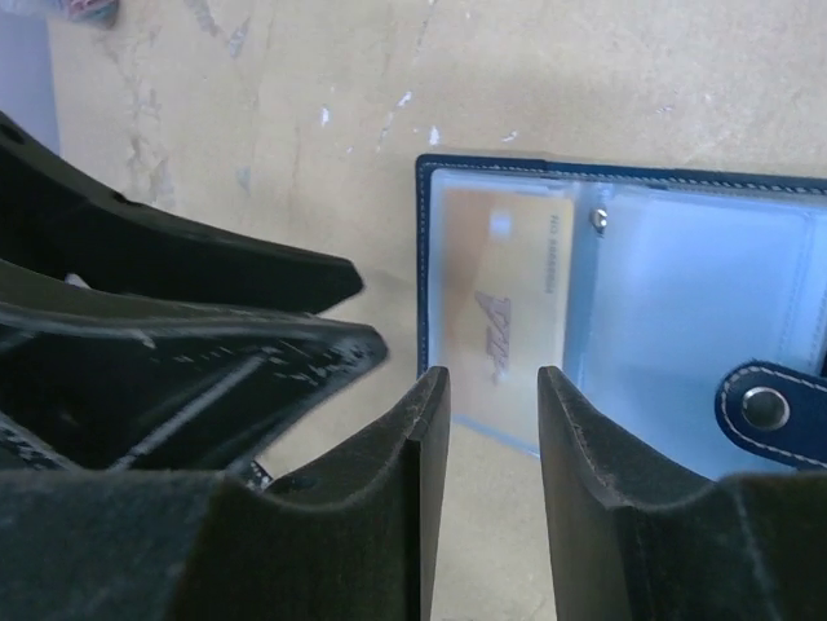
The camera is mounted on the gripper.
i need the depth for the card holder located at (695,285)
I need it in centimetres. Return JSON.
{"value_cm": 14.6}
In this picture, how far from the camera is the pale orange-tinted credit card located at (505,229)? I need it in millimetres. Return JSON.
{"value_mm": 185}
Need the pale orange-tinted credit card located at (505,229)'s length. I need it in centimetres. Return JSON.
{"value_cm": 8.6}
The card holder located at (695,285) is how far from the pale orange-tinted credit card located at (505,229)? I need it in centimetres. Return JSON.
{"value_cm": 6.6}
